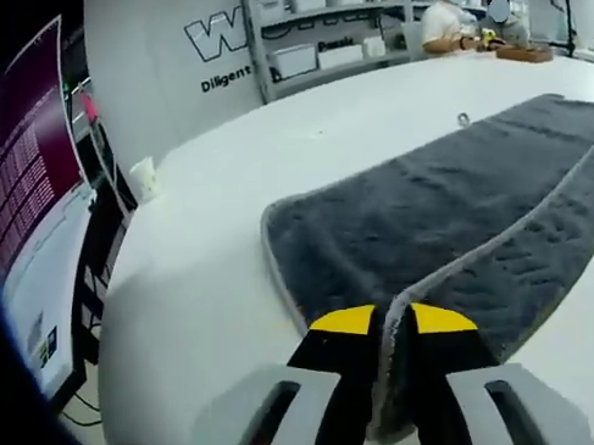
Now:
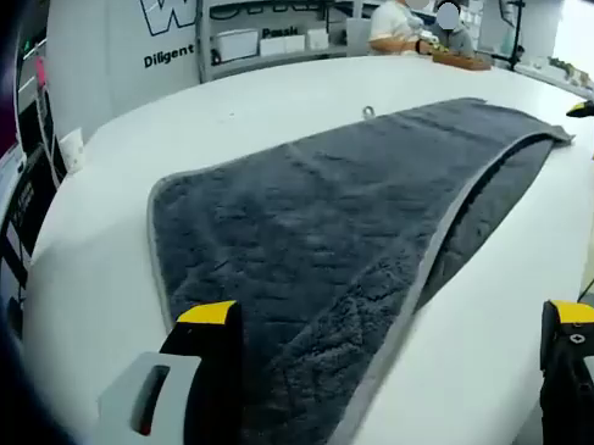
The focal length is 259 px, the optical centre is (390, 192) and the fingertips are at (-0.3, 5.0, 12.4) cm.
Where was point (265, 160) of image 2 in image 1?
[379, 177]
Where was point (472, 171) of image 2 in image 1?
[577, 172]
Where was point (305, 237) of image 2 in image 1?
[450, 253]
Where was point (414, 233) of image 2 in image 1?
[545, 238]
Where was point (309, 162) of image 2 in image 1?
[428, 177]
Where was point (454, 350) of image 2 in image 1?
[589, 340]
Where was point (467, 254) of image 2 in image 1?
[590, 252]
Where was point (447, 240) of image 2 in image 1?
[573, 242]
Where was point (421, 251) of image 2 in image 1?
[553, 255]
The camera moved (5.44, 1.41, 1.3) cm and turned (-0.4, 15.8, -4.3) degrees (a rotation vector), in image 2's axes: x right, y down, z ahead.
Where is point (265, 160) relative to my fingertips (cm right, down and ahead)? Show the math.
Same point in image 1: (379, 177)
Lens distortion: too large to triangulate
Estimated depth ≈ 28.3 cm
Right of the camera ≈ -15.0 cm
Down from the camera ≈ -3.9 cm
From the fingertips = (right, down, depth) - fingertips = (-15.0, -3.9, 28.3) - (-0.3, 5.0, 12.4) = (-14.7, -8.9, 15.9) cm
Would the fingertips close on that exact spot? no
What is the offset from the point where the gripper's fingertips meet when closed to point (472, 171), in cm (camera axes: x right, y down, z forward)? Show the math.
Same point in image 1: (577, 172)
Lens distortion: too large to triangulate
Estimated depth ≈ 30.0 cm
Right of the camera ≈ 9.8 cm
Down from the camera ≈ -2.6 cm
From the fingertips = (right, down, depth) - fingertips = (9.8, -2.6, 30.0) - (-0.3, 5.0, 12.4) = (10.1, -7.6, 17.6) cm
Would the fingertips close on that exact spot? no
